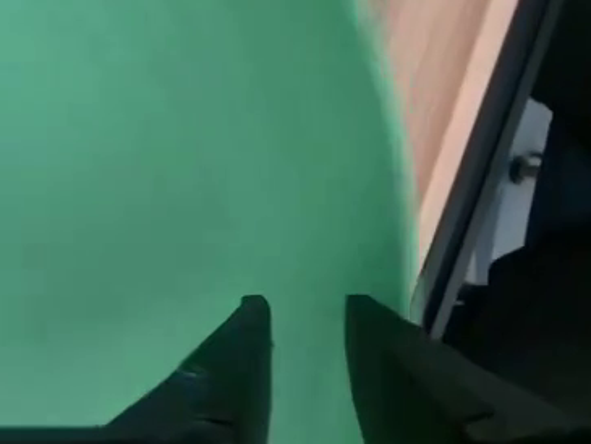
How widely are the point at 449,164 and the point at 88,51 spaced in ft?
0.353

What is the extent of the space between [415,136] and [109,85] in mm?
86

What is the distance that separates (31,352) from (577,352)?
608 mm

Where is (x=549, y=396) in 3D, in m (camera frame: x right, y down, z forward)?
(0.280, 0.193, 0.595)

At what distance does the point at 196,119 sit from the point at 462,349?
0.566m

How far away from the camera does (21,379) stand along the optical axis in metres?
0.117

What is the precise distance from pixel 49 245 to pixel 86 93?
3.6 centimetres

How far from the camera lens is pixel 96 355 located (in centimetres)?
12.4

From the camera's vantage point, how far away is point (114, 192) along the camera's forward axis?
12.2 cm

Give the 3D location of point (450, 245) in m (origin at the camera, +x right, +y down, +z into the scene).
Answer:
(0.049, 0.008, 0.171)

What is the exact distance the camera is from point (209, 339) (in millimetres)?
81

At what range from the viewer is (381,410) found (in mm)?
80

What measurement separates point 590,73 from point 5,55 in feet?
2.219

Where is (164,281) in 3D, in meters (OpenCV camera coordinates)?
(-0.033, 0.015, 0.128)

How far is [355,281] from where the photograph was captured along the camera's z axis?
0.115m

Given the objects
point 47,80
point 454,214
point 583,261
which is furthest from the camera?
point 583,261

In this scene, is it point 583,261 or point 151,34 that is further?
point 583,261

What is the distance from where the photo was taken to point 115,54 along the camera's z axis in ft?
0.375

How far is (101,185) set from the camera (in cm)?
12.1

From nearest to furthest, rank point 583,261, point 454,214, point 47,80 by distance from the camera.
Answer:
point 47,80 → point 454,214 → point 583,261

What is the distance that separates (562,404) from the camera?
59.7 cm

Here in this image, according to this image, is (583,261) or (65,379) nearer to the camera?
(65,379)

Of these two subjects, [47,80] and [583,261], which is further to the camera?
[583,261]
